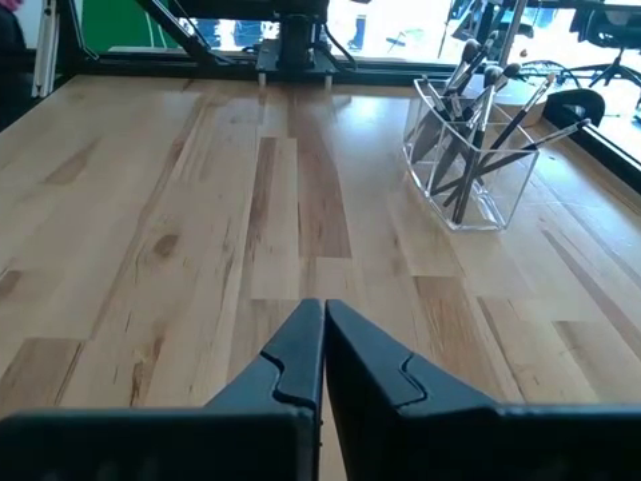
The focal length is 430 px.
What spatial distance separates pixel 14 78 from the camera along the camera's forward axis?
2.101 ft

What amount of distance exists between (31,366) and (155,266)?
0.11 metres

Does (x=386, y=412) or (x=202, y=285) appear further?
(x=202, y=285)

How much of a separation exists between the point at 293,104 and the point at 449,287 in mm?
396

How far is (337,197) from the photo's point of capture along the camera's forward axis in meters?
0.43

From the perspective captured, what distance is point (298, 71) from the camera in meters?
0.69

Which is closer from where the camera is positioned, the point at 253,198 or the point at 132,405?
the point at 132,405

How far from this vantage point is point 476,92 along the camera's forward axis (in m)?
0.46

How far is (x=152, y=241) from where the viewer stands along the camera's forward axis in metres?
0.35

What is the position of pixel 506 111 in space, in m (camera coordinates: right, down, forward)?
(0.246, -0.172, 0.597)

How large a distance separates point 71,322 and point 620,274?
41.9 cm

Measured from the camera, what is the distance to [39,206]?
37.6cm

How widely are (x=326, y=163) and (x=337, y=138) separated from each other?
7.3cm

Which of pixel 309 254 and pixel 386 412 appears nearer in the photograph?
pixel 386 412

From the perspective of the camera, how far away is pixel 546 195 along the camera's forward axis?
0.47 meters

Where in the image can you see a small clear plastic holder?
(469,163)

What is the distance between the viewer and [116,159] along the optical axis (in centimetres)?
45.6

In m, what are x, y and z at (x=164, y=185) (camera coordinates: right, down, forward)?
(-0.157, -0.056, 0.423)
